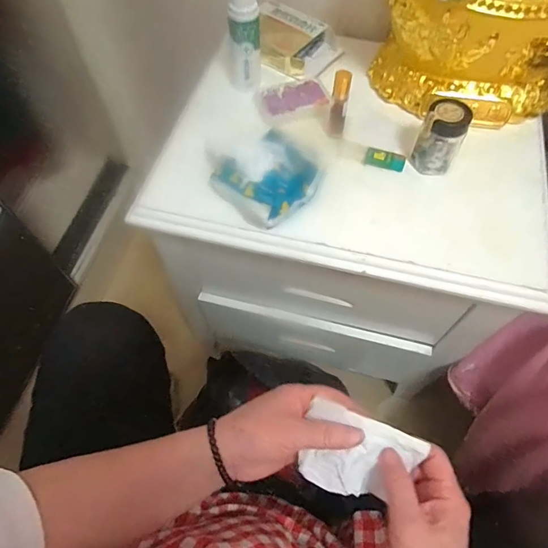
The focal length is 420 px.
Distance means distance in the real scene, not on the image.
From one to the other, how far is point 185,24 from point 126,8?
18.9cm

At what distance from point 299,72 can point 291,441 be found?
49.1cm

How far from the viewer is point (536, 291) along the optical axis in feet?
1.379

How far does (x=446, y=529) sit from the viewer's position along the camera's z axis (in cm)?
30.4

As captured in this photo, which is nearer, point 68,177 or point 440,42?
point 440,42

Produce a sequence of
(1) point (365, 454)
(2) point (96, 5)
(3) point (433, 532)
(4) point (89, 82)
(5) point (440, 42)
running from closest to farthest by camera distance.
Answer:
(3) point (433, 532)
(1) point (365, 454)
(5) point (440, 42)
(2) point (96, 5)
(4) point (89, 82)

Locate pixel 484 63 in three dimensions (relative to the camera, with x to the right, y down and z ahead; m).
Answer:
(0.242, -0.242, 0.478)

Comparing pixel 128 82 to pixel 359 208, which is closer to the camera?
pixel 359 208

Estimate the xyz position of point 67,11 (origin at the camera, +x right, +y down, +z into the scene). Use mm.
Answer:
(-349, -443, 701)

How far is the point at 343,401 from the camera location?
0.369 m

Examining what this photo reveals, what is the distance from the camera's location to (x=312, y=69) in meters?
0.594

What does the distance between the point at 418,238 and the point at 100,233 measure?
723 millimetres

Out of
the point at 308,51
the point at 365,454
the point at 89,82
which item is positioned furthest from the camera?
the point at 89,82

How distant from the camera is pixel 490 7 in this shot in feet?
1.382

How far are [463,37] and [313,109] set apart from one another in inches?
7.14

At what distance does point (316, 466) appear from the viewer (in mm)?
359

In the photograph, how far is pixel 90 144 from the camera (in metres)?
0.964

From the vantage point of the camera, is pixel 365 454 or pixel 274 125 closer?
pixel 365 454

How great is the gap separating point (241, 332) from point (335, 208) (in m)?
0.456

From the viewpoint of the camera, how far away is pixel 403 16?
0.471m

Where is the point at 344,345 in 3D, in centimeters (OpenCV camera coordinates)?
(15.3, 15.5, 90.4)

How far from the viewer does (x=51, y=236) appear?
3.522 ft

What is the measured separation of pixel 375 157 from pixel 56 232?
2.954 ft
